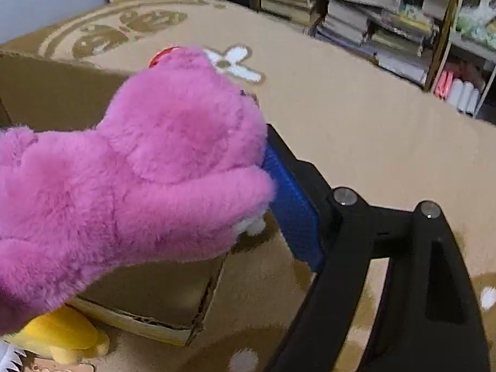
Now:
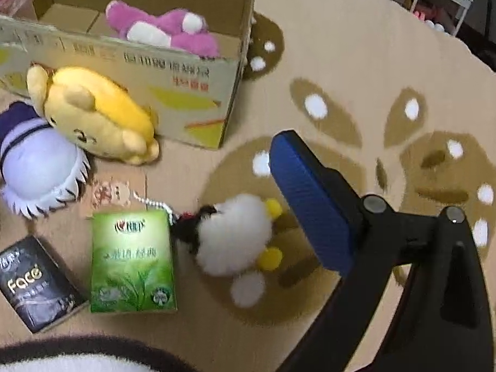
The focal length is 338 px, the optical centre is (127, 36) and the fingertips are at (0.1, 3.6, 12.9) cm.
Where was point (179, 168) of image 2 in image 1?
[134, 365]
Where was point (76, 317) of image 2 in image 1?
out of view
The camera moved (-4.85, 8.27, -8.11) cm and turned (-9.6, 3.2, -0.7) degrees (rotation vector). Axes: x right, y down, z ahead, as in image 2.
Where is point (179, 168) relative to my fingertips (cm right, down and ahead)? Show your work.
Match in image 1: (134, 365)
Lens distortion: too large to triangulate
Depth by eye ≈ 25.8 cm
Right of the camera ≈ 4.2 cm
Down from the camera ≈ 10.8 cm
From the fingertips = (right, down, depth) − fingertips = (4.2, 10.8, 25.8) − (0.1, 3.6, 12.9) = (4.1, 7.2, 12.9) cm
Is that point where the fingertips would close? no
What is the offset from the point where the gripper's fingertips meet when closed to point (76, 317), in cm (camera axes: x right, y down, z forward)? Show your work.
Match in image 1: out of view, so can't triangulate
Depth by eye ≈ 17.1 cm
Right of the camera ≈ -3.6 cm
Down from the camera ≈ 19.5 cm
From the fingertips = (right, down, depth) − fingertips = (-3.6, 19.5, 17.1) − (0.1, 3.6, 12.9) = (-3.7, 15.9, 4.2) cm
Is that point where the fingertips would close? no
